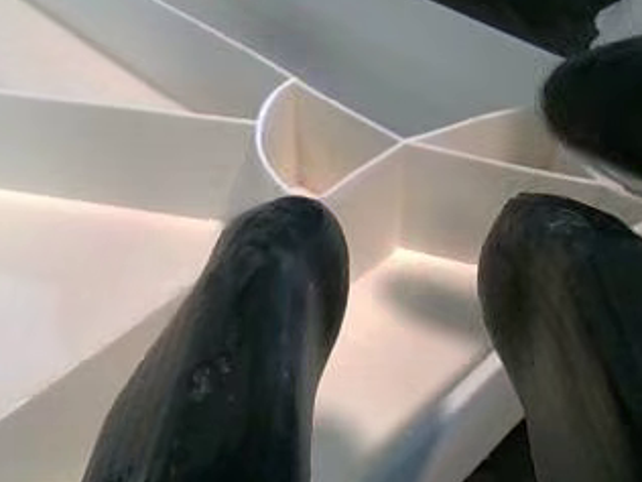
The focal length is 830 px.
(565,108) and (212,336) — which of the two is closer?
(212,336)

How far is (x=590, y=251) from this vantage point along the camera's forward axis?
0.079 m

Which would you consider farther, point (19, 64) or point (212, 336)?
point (19, 64)

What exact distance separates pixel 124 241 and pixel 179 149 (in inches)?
0.93

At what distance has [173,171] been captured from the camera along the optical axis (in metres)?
0.182

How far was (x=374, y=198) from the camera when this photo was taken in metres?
0.160

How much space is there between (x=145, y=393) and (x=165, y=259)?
10.9cm

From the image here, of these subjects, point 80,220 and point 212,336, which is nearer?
point 212,336

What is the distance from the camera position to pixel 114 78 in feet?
0.703

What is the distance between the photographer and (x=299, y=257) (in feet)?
0.277

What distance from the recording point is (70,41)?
0.231 m

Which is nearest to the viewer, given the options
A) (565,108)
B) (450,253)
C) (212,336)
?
(212,336)

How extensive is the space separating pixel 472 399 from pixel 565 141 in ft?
0.136

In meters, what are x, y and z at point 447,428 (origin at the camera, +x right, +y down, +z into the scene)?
(0.019, 0.028, 0.125)

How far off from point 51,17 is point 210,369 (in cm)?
20.4

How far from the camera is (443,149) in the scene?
0.161 metres

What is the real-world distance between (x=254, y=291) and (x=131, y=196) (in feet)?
0.397

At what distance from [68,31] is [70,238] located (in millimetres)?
79

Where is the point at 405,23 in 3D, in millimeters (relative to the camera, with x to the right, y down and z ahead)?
(22, -56, 209)

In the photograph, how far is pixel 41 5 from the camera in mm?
247

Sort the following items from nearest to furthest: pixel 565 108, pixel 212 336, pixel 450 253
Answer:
1. pixel 212 336
2. pixel 565 108
3. pixel 450 253

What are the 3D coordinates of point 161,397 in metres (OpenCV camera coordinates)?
(-0.013, 0.012, 0.066)

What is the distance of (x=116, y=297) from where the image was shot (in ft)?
0.554
